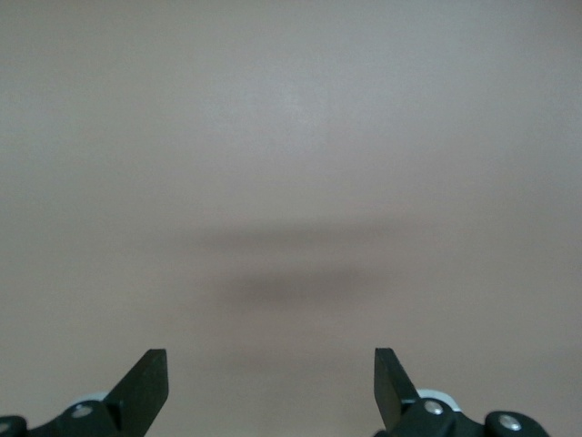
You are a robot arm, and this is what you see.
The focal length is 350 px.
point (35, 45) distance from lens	19.5 in.
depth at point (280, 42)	19.4 in.
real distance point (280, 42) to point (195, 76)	5.1 in.
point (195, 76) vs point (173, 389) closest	Point (195, 76).
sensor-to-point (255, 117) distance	20.2 in.
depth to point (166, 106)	20.0 in.
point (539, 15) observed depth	19.1 in.
